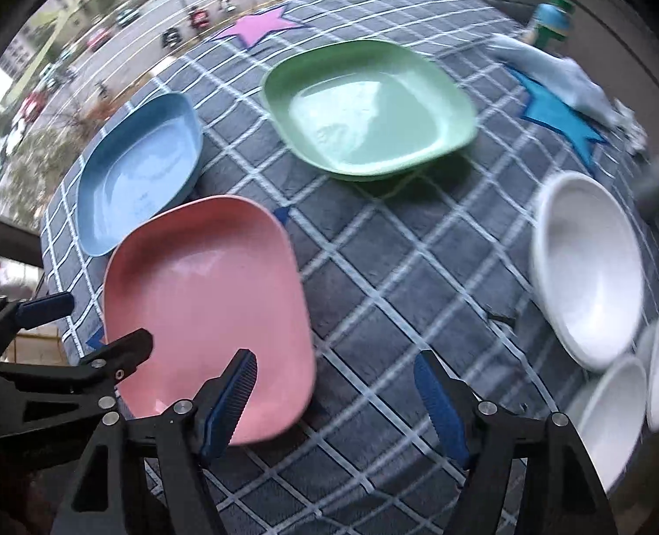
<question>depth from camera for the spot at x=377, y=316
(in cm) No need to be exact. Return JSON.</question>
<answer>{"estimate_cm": 18}</answer>
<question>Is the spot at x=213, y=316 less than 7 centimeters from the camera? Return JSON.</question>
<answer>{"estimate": false}</answer>
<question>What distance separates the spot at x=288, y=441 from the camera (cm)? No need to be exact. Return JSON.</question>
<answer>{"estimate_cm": 16}</answer>
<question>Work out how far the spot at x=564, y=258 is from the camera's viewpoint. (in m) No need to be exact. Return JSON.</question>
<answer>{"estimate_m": 0.14}</answer>
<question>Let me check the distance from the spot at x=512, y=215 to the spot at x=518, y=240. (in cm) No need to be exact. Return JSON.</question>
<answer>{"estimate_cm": 2}</answer>
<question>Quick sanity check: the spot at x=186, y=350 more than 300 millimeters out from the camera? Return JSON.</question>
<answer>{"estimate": false}</answer>
